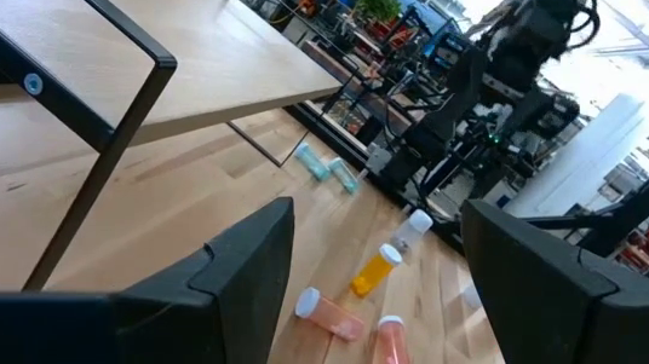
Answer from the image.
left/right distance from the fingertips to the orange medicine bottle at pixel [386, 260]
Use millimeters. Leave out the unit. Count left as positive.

-28

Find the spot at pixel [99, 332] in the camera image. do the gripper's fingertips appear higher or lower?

higher

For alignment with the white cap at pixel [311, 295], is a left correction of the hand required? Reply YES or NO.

YES

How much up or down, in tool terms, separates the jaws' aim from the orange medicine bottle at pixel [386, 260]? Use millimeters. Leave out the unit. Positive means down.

196

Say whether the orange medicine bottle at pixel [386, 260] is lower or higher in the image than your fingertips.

lower

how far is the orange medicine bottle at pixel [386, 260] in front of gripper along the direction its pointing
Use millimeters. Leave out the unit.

252

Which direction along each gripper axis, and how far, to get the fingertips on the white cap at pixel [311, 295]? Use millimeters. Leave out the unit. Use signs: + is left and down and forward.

(44, 182, 182)

